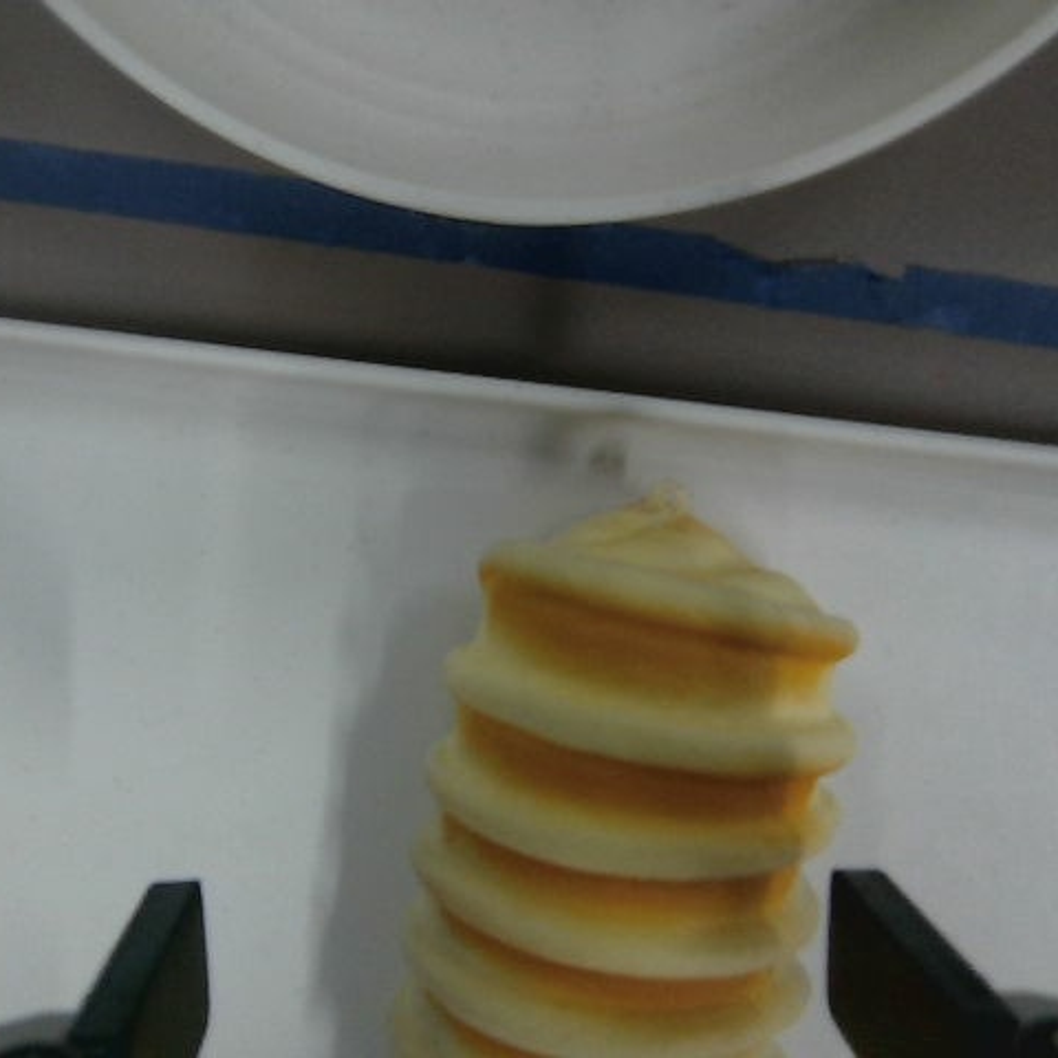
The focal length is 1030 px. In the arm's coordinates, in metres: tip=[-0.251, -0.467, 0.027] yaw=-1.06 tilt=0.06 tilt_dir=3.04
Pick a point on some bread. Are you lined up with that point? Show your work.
Bread: at (638, 792)
Where the gripper would land: (509, 898)
Gap right in the picture: about 0.018 m
Gap up in the picture: about 0.023 m
Picture right, in the arm's axes = (cos(yaw), sin(yaw)) = (cos(-1.06), sin(-1.06)) = (0.489, -0.872)
Picture up, in the arm's axes = (-sin(yaw), cos(yaw)) = (0.872, 0.489)
Move = gap right * picture right + gap up * picture up = 0.018 * (0.489, -0.872) + 0.023 * (0.872, 0.489) = (0.029, -0.004) m
New position = tip + move = (-0.251, -0.467) + (0.029, -0.004) = (-0.222, -0.471) m
Distance to move = sqrt(0.029^2 + (-0.004)^2) = 0.029 m
Lined up (within 0.02 m)? 0.029 >= 0.02, so no
